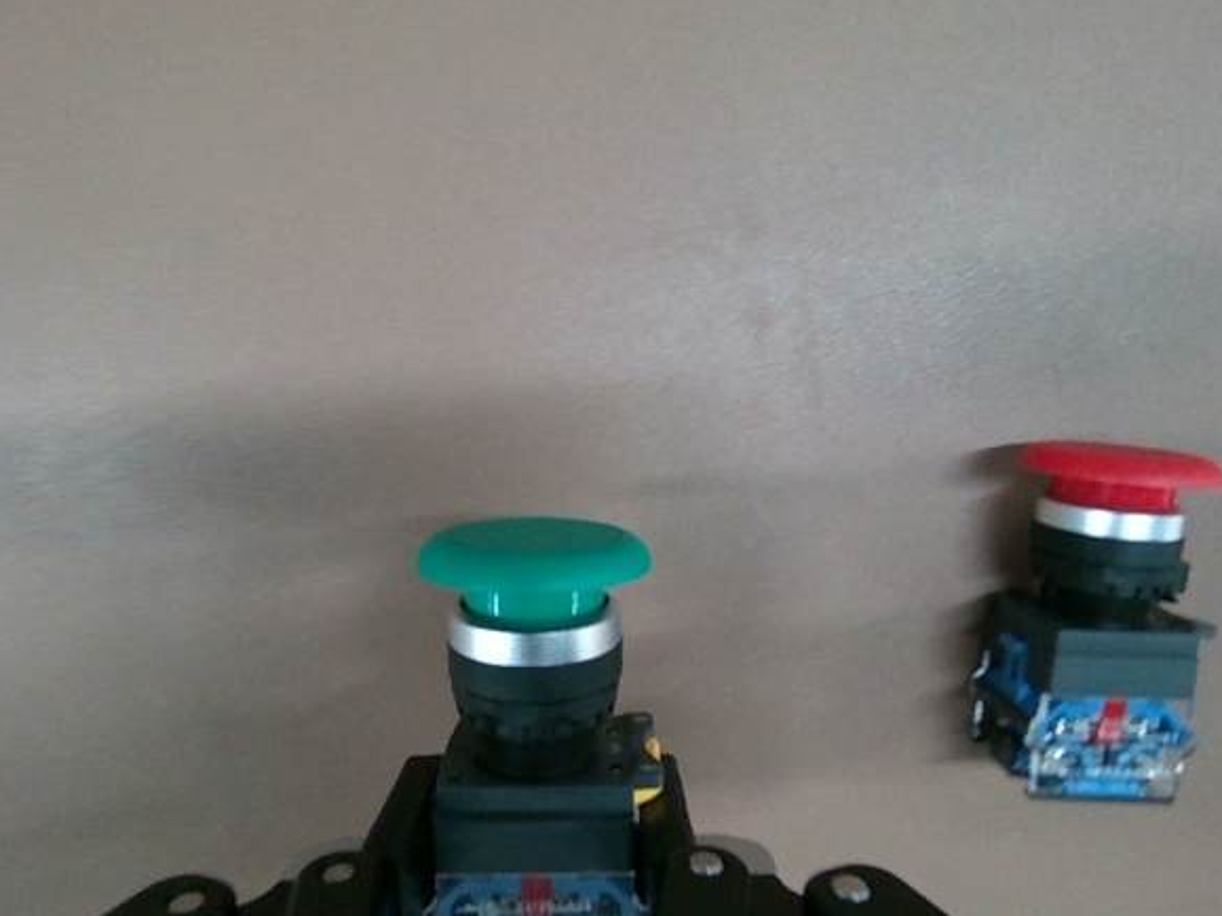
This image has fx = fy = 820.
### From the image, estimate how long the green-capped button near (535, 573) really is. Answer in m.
close to 0.035 meters

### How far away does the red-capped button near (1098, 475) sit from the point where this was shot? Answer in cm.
It's about 16.8 centimeters away.

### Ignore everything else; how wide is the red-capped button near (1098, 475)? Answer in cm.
Close to 1.4 centimeters.

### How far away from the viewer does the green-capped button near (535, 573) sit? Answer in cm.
12.6 centimeters, roughly.

